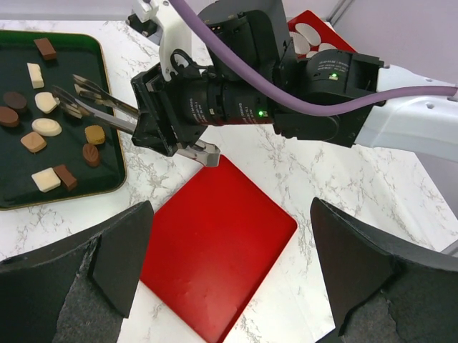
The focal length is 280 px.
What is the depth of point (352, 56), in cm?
25.1
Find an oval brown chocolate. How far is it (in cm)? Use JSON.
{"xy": [8, 116], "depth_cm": 40.8}
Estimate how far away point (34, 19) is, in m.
0.517
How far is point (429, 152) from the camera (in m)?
0.245
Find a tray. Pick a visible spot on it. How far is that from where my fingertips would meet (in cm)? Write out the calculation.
Where the fingertips would meet: pixel (230, 207), depth ≈ 14.9 cm
Tray: pixel (220, 234), depth ≈ 46.3 cm
Forward = object depth − fingertip depth = 46.3 − 14.9 = 31.4 cm
Right of the fingertips ≈ -2.0 cm
Down from the fingertips ≈ 8.4 cm
Straight-line distance = √(forward² + right² + down²) = √(31.4² + (-2.0)² + 8.4²) = 32.6 cm
